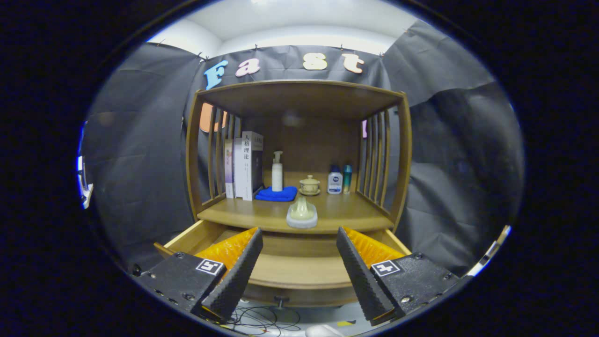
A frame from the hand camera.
Camera-to-saucer @ column 310, row 194 range (millimetres)? Roughly is fine.
Answer:
587 millimeters.
Estimate depth: the pulled-out drawer @ column 299, row 269. (Unit: millimetres) Roughly is fine.
Answer:
279 millimeters.
In terms of distance from the camera, by what margin does the table @ column 346, row 213 exceed the pale vessel @ column 302, row 213 (millimetres)? Roughly is fine.
Answer:
84 millimeters.
Which is the closer of the two, the folded blue cloth @ column 277, row 194 or the white pump bottle @ column 277, row 171?
Answer:
The folded blue cloth.
Tell me which of the slim teal can @ column 347, row 179 and pixel column 377, row 222 is more distant from the lens.
Answer:
The slim teal can @ column 347, row 179.
Find the distance between pixel column 387, row 196 and the camera. (Unit: millimetres) Roughly is fine.
Answer:
894 millimeters.
Estimate the real-world distance between the saucer @ column 310, row 194 and the white pump bottle @ column 277, row 171. (Unit: millimetres) Roughly is fine.
Answer:
167 millimeters.
Could you estimate how far pixel column 236, row 150 is from the camera (millimetres)? Roughly is fine.
Answer:
476 millimeters.
